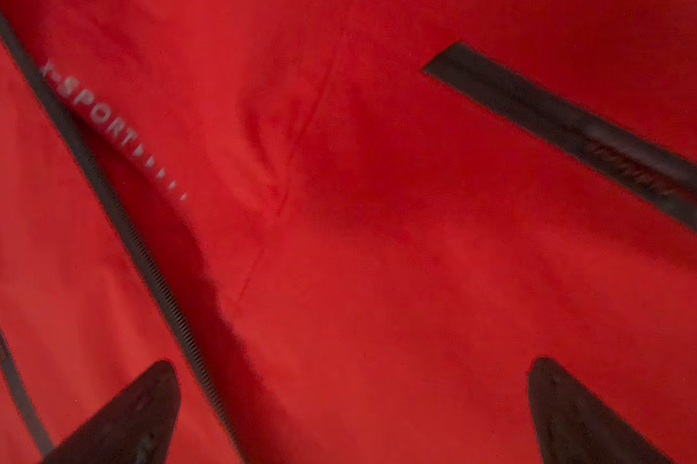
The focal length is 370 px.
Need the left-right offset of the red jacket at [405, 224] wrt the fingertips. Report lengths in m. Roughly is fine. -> 0.02 meters to the right.
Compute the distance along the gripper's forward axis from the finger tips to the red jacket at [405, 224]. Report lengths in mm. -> 55 millimeters.
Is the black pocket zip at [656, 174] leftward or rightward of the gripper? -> Right.
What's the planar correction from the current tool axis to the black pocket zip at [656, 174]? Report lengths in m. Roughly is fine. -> 0.10 meters to the right, then 0.03 meters up.
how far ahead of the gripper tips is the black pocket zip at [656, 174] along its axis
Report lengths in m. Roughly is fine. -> 0.05 meters.
